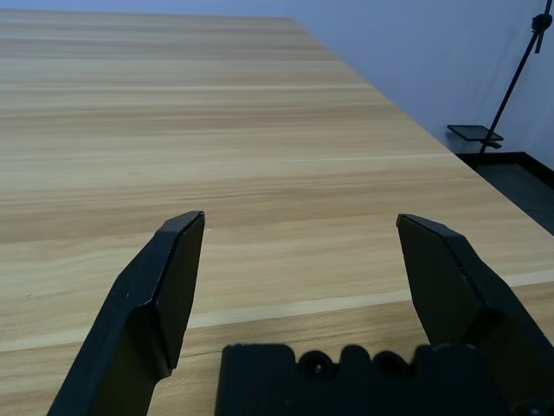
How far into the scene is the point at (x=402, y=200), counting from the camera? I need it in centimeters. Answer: 27.7
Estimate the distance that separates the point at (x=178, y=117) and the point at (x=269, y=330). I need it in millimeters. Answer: 299
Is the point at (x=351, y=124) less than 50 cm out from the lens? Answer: yes
